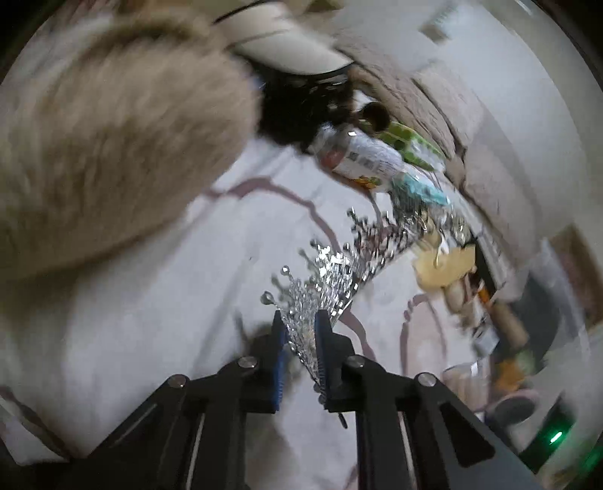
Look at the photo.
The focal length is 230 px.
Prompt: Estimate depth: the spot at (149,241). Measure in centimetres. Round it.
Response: The camera is 11 cm from the spot at (149,241).

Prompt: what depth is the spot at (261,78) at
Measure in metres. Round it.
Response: Maybe 0.21 m.

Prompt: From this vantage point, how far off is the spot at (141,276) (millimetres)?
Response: Roughly 103 mm.

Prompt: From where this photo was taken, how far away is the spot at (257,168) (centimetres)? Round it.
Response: I'd estimate 20 cm.

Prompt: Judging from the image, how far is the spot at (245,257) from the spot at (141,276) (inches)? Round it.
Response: They're about 3 in apart.

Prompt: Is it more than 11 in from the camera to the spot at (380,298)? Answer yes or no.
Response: No

